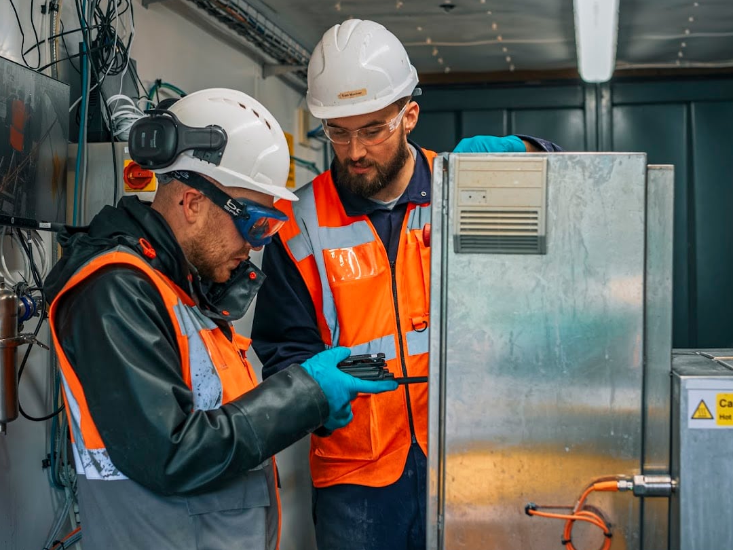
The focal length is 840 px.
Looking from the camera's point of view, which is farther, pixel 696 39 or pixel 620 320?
pixel 696 39

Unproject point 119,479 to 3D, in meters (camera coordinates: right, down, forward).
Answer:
(-0.45, 0.37, 1.53)

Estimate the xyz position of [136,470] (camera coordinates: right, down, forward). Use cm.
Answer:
(-39, 33, 145)

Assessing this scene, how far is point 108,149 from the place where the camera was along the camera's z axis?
2661 mm

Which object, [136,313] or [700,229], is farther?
[700,229]

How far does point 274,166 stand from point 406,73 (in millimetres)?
562

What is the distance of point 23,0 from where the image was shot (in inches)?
96.3

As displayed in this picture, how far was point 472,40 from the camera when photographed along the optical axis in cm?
428

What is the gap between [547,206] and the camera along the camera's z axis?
138 centimetres

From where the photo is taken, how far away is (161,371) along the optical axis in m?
1.45

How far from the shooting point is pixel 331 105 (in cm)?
208

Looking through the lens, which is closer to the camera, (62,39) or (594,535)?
(594,535)

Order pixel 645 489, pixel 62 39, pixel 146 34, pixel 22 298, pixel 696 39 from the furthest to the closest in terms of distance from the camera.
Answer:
pixel 696 39, pixel 146 34, pixel 62 39, pixel 22 298, pixel 645 489

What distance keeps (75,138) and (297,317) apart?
1.16 metres

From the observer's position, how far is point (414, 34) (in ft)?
13.7

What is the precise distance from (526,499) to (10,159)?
1596 mm

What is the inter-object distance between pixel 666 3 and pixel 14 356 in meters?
3.02

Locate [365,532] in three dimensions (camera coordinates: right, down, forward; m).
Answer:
(0.00, 0.62, 2.04)

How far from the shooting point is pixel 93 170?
8.80 feet

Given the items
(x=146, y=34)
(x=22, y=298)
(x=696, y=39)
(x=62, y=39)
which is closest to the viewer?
(x=22, y=298)

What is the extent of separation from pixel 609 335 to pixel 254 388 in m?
0.69

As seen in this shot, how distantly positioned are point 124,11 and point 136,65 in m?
0.18

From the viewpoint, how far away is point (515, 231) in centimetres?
139
